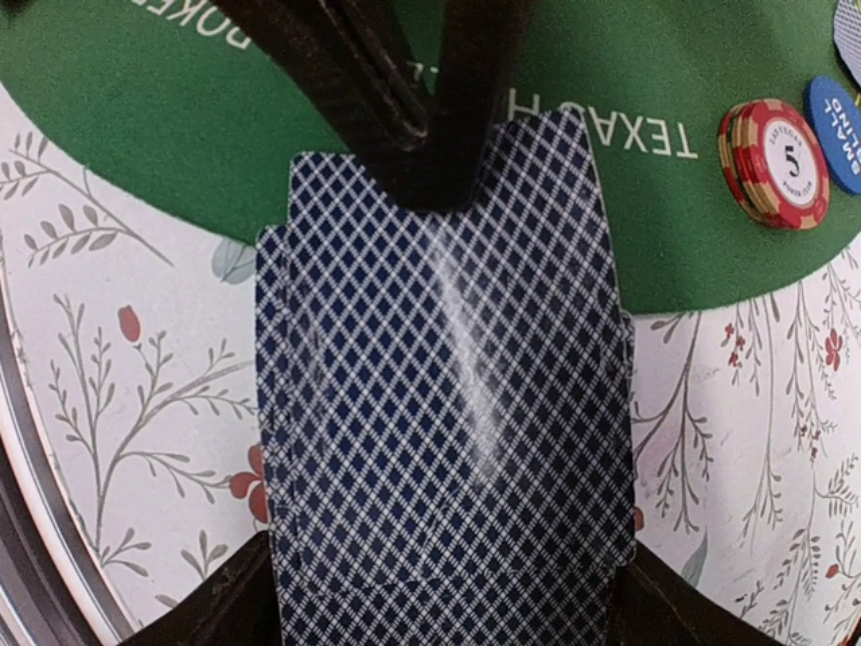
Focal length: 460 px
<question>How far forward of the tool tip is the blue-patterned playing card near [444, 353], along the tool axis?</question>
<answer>0.7 cm</answer>
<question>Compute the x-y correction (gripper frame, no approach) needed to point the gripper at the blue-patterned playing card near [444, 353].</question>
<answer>right by 0.1 cm, then up by 4.8 cm</answer>
